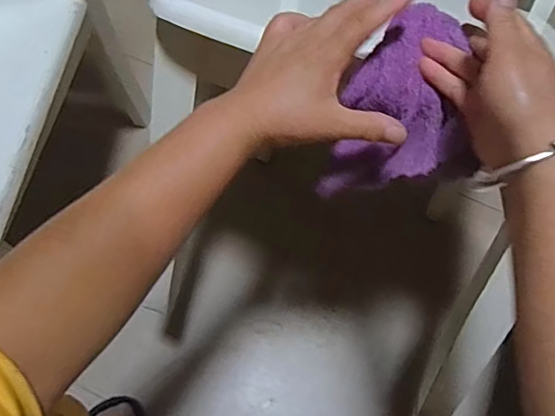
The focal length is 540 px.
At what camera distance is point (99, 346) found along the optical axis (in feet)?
1.09

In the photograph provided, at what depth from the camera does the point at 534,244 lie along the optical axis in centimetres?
30.9

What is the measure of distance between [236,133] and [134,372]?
0.65 m

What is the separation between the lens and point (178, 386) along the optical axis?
90.2cm

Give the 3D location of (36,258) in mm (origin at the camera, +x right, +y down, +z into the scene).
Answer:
(-139, 28, 319)

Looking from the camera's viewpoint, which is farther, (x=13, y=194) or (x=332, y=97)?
(x=13, y=194)

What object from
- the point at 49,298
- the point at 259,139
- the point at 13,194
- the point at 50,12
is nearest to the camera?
the point at 49,298

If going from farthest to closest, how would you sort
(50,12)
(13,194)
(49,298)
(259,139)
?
(50,12)
(13,194)
(259,139)
(49,298)

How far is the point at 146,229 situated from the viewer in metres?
0.33

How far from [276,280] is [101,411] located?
341 mm

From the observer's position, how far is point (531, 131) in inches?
12.16

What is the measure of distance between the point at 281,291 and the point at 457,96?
63.2cm

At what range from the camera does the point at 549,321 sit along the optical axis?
299 millimetres

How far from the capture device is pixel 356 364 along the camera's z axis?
3.039ft

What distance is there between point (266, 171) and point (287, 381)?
0.37 meters

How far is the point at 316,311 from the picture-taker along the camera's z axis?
3.134 feet

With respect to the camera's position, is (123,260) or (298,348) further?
(298,348)

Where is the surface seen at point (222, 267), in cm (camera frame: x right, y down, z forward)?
(-9.6, 10.3, 96.7)

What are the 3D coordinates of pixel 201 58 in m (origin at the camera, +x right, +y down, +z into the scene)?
(-0.075, -0.149, 0.521)

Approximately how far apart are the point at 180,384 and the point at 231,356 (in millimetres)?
91

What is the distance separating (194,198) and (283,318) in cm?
63.6

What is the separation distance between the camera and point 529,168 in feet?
1.02

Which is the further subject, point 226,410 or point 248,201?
point 248,201
